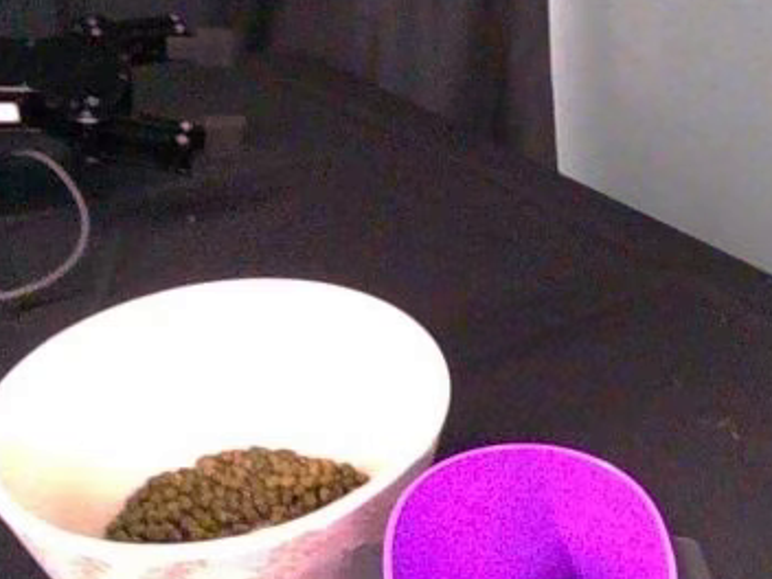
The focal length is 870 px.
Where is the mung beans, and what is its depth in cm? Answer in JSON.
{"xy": [231, 494], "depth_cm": 29.6}
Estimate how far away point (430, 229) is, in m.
0.530
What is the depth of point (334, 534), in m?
0.213
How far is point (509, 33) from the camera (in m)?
0.896
